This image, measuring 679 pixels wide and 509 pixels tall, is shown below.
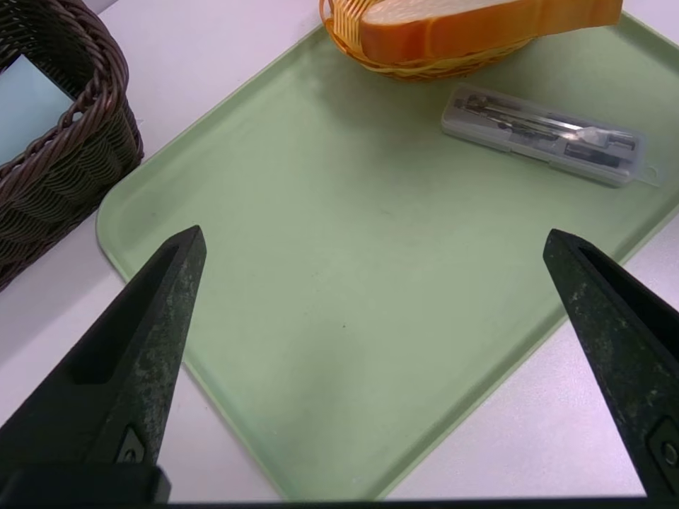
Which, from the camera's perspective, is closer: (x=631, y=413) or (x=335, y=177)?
(x=631, y=413)

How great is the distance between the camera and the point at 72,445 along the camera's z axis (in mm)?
63

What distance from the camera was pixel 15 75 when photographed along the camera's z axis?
266mm

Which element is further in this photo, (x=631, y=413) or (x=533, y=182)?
(x=533, y=182)

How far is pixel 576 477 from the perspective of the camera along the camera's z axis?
9.57 inches

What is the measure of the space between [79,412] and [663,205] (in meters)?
0.33

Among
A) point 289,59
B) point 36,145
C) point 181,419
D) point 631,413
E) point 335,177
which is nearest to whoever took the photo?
point 631,413

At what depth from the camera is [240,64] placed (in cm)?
35.9

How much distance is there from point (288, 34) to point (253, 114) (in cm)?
7.8

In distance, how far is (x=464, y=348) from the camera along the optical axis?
0.890 feet

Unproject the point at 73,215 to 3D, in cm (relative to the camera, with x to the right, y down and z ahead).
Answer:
(-18.7, -2.7, 32.0)

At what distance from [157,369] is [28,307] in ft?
0.97

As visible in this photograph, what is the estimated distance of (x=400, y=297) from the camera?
28.5cm

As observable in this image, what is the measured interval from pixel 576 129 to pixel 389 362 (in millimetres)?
191

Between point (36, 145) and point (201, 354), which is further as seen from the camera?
point (201, 354)

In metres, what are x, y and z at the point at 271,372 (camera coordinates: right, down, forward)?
(-0.042, 0.073, 0.281)

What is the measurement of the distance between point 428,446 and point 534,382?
71mm

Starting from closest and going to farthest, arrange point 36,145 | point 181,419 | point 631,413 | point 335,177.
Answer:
point 631,413 → point 36,145 → point 181,419 → point 335,177

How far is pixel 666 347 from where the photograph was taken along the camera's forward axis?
0.09m

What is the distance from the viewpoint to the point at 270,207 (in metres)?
0.32

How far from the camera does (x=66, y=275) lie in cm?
32.3

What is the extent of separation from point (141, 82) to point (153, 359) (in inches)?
13.64

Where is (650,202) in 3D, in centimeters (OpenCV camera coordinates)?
(19.6, -3.3, 28.4)
